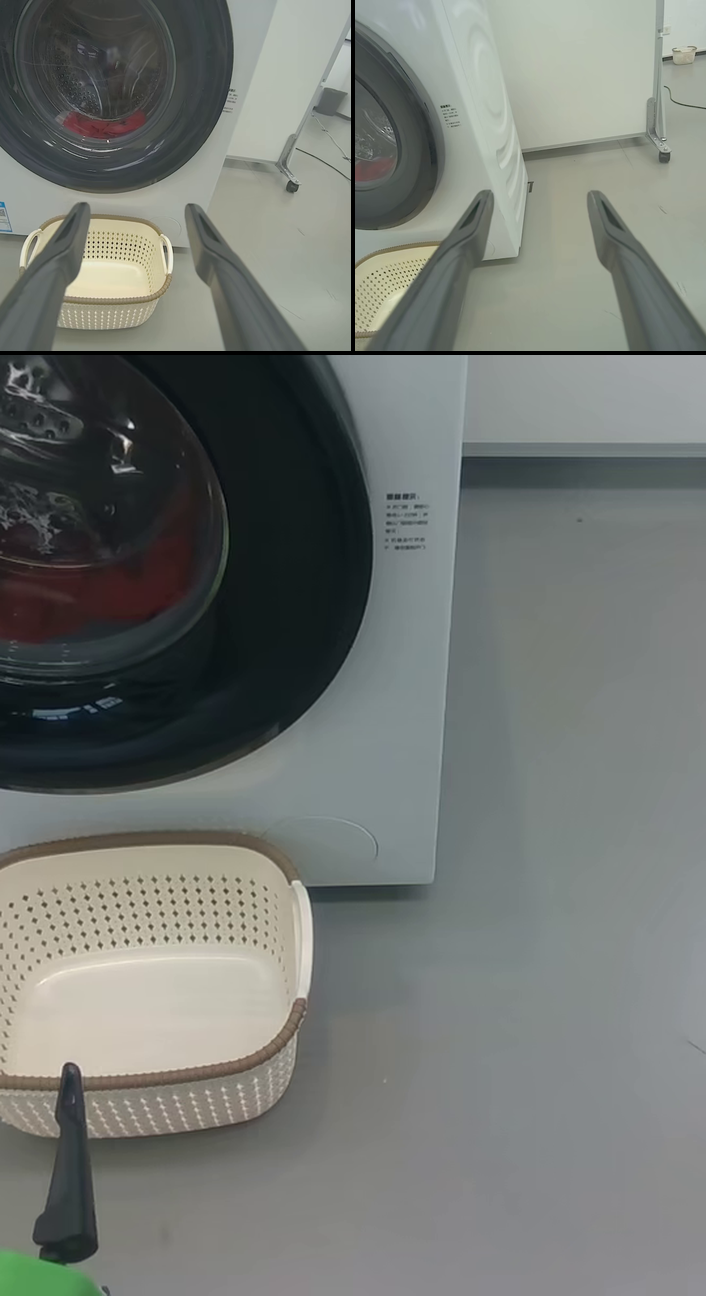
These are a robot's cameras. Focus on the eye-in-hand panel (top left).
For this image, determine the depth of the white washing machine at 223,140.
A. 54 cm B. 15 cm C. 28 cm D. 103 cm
A
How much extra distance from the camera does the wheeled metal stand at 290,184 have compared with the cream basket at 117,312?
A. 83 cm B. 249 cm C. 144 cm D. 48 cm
A
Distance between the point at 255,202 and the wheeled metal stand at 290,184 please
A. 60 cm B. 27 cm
B
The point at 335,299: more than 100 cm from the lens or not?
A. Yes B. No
B
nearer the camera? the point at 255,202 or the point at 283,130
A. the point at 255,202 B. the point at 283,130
A
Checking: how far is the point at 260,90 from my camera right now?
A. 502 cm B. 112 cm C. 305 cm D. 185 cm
B
